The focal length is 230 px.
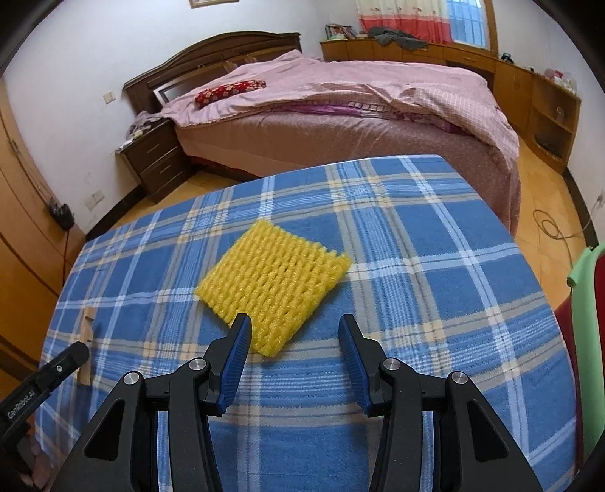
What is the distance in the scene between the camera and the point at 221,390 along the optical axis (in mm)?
69

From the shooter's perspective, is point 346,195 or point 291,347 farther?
point 346,195

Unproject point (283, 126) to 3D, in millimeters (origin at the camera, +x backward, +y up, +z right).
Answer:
(-771, 494, -51)

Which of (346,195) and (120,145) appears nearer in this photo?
(346,195)

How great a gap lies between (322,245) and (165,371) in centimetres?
14.4

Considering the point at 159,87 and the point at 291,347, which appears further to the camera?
the point at 159,87

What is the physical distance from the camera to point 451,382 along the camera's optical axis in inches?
2.44

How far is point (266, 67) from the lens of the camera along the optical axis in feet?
5.11

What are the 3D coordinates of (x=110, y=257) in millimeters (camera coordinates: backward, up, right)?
(-232, 1, -243)

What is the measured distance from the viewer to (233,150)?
42.43 inches

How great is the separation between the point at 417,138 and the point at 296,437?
676 millimetres

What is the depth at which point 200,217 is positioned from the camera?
228 mm

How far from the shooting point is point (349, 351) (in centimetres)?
9.4

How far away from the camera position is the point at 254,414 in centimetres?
10.4

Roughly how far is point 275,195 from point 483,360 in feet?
0.71

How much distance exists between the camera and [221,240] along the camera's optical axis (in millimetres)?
197

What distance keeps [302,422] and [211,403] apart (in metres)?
0.06
